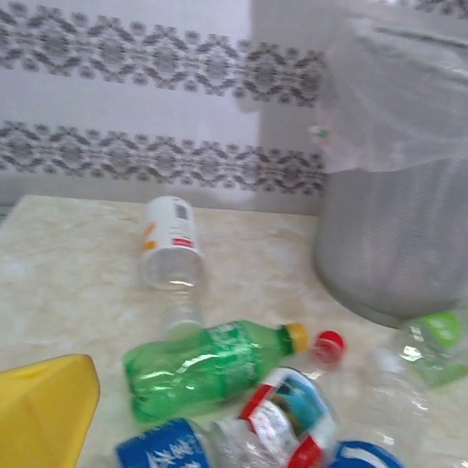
> Is the gripper's horizontal pixel coordinate smaller or larger than the green bottle near (197, 370)'s, when x is measured from the left edge of the camera image?
larger
> To set a block down between the green bottle near (197, 370) and the yellow cap near (296, 331) in the image, which side of the green bottle near (197, 370) should it go on, right or left?
right
